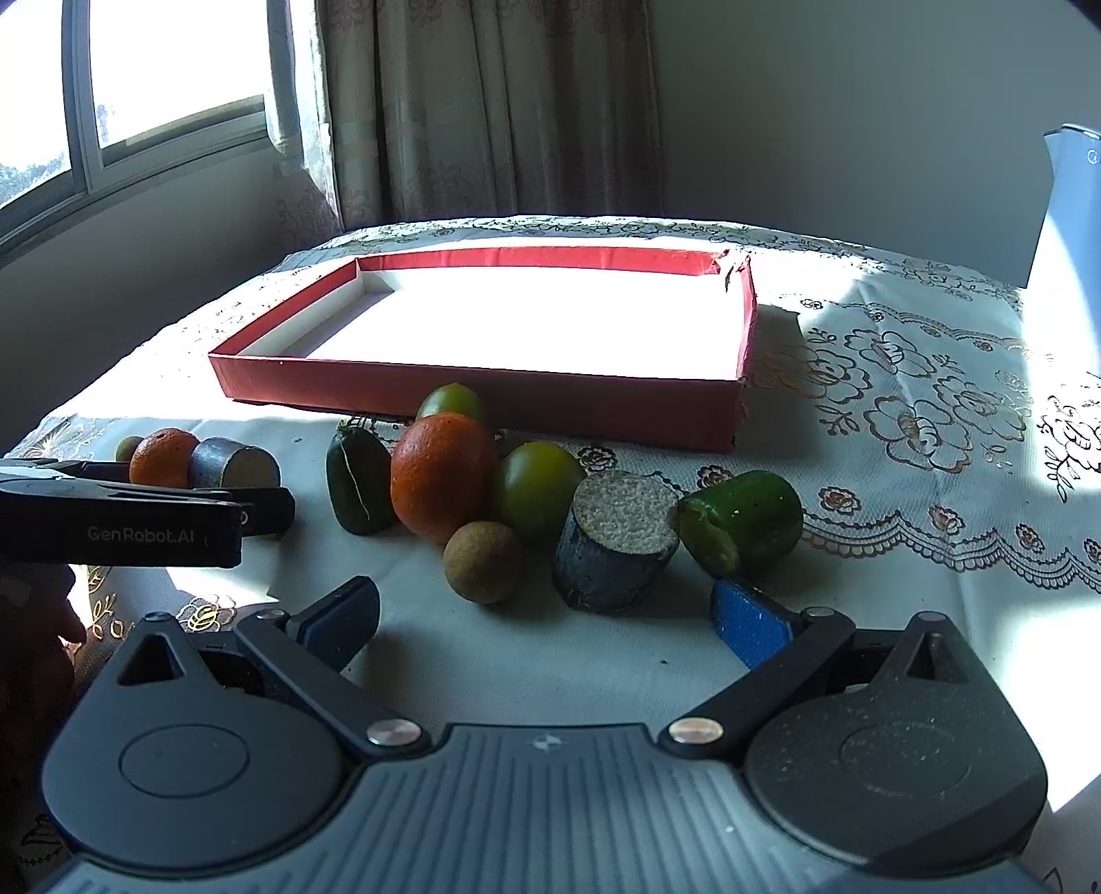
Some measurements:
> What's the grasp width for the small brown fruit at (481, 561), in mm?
25 millimetres.
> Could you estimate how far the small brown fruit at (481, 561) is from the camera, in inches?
6.0 inches.
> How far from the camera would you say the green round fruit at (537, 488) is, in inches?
6.6 inches.
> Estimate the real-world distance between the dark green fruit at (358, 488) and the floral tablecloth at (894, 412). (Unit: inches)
10.3 inches.
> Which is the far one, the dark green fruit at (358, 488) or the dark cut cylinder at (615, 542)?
The dark green fruit.
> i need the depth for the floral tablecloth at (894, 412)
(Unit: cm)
22.7 centimetres.
